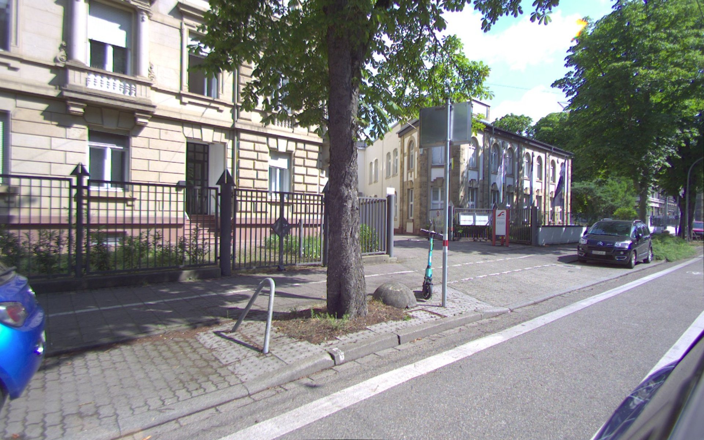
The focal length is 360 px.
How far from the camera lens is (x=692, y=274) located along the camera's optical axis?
10.9 metres

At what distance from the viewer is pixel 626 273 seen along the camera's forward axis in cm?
1116

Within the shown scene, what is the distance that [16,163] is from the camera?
409 inches

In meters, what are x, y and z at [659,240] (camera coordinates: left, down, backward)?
(-14.92, 1.13, -17.39)

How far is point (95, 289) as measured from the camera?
259 inches

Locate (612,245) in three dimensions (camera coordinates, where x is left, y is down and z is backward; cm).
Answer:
(-919, 97, -1263)

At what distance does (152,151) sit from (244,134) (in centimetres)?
341

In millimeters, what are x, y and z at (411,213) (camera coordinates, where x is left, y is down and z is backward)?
(-4958, -131, -27953)

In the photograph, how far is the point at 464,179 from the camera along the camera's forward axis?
24711 millimetres

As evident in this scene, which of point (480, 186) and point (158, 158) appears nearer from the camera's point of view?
point (158, 158)

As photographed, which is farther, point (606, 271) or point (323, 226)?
point (323, 226)

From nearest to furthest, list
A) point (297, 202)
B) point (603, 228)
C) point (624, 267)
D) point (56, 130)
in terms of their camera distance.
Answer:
point (297, 202) → point (56, 130) → point (624, 267) → point (603, 228)

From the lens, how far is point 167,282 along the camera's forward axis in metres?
7.32

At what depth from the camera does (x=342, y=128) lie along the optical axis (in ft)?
15.8

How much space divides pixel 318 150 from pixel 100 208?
29.0 feet

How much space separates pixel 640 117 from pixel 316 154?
14.4 meters

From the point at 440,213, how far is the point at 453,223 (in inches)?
174

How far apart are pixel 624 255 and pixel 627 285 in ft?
14.5

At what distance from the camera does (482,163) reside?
1042 inches

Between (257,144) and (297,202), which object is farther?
(257,144)

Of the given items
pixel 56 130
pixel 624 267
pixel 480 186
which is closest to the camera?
pixel 56 130

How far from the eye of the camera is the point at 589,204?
4822 cm

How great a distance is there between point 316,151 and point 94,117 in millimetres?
8431
